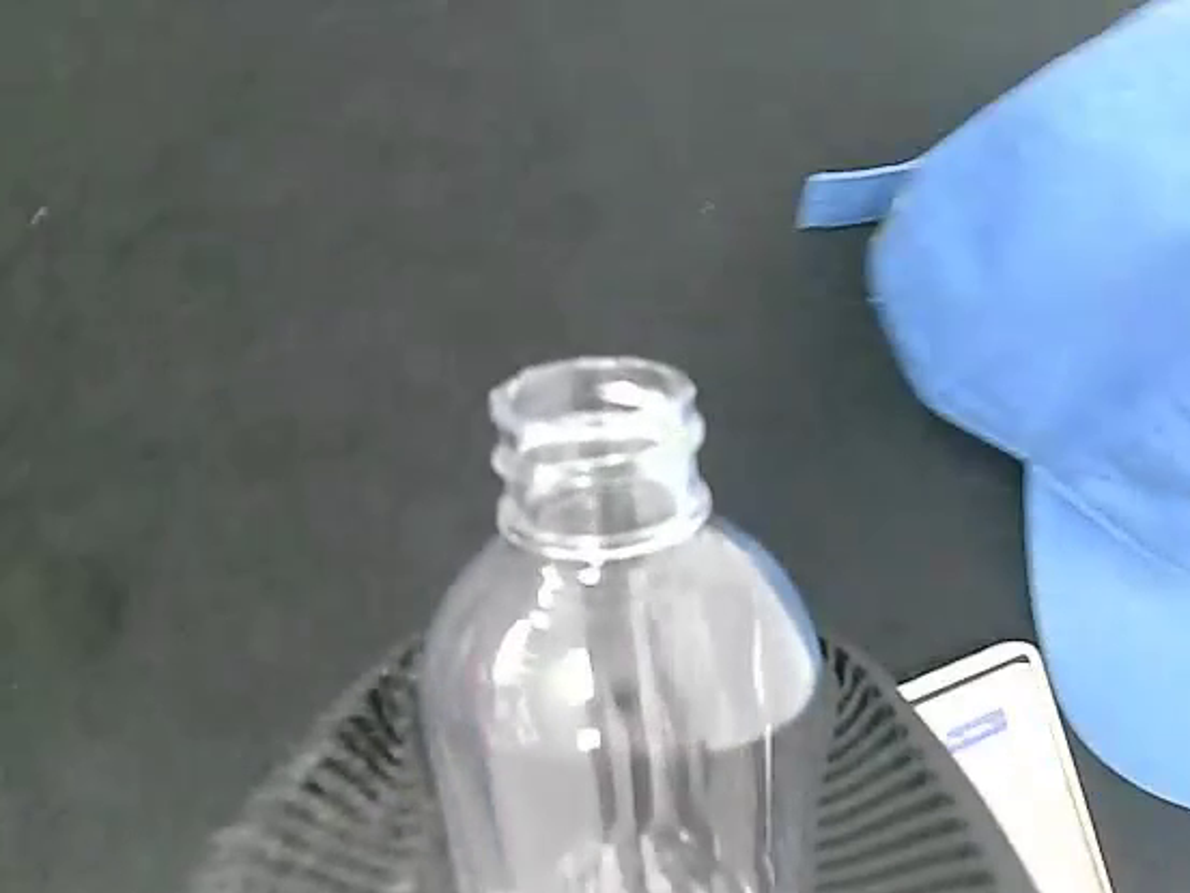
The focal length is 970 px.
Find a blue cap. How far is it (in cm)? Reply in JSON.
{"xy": [1126, 267], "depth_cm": 23.7}
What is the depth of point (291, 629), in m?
0.243
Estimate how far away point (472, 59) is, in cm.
27.6
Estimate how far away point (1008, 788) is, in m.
0.294
